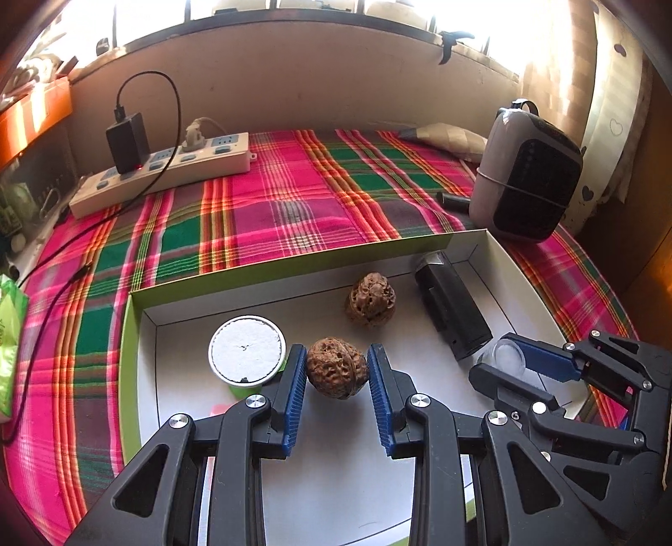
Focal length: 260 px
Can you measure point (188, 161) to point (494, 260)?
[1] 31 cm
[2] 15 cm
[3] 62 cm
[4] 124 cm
1
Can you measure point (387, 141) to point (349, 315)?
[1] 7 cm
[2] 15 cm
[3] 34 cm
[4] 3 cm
3
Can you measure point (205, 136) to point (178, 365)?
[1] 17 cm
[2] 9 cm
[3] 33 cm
3
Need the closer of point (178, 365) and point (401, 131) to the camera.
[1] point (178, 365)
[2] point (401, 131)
1
